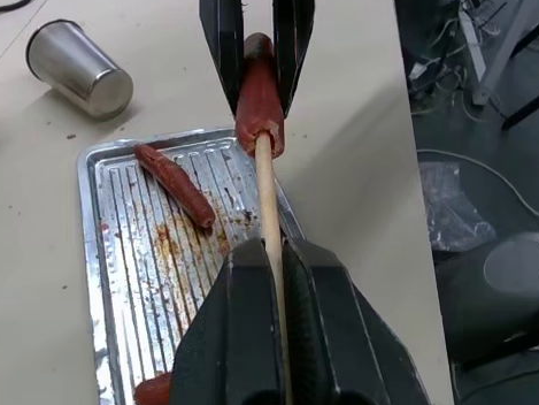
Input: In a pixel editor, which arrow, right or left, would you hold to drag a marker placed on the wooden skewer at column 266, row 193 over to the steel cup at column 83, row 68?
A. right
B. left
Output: B
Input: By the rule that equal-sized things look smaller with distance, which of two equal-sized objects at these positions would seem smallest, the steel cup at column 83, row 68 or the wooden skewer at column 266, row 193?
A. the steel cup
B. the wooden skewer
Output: A
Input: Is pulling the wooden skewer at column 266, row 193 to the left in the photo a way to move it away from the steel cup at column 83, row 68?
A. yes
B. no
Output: B
